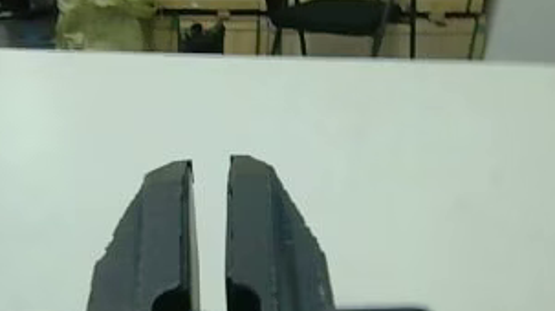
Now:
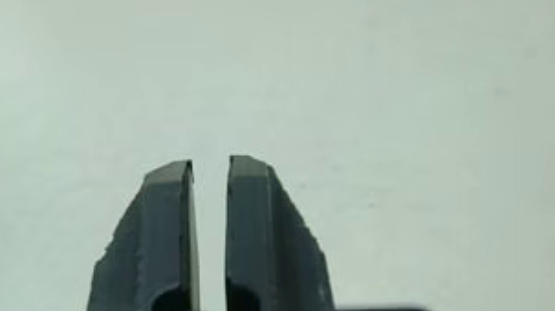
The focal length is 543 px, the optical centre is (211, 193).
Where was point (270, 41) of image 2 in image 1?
[273, 137]
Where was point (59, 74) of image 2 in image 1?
[80, 149]
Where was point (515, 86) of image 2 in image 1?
[486, 203]
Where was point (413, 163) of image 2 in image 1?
[389, 266]
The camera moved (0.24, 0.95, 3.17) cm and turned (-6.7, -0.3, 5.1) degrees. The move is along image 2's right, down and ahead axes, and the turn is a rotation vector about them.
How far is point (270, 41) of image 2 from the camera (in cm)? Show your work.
Same point in image 1: (273, 137)
Lens distortion: small
Without the rotation = (273, 137) rotated by (6.7, 0.3, -5.1) degrees = (269, 66)
Shift in y = 66 - 41 = 25 px
Pixels from centre = 66 - 193 = -127 px
Depth = (focal length * move down - pixels from centre * move ahead) / shift = (543 * 0.95 - (-127) * 3.17) / 25 = (515.85 - (-402.59)) / 25 = 918.44 / 25 = 36.7 cm
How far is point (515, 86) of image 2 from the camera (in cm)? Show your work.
Same point in image 1: (486, 203)
Lens distortion: small
Without the rotation = (486, 203) rotated by (6.7, 0.3, -5.1) degrees = (489, 114)
Shift in y = 114 - 86 = 28 px
Pixels from centre = 114 - 193 = -79 px
Depth = (focal length * move down - pixels from centre * move ahead) / shift = (543 * 0.95 - (-79) * 3.17) / 28 = (515.85 - (-250.43)) / 28 = 766.28 / 28 = 27.4 cm
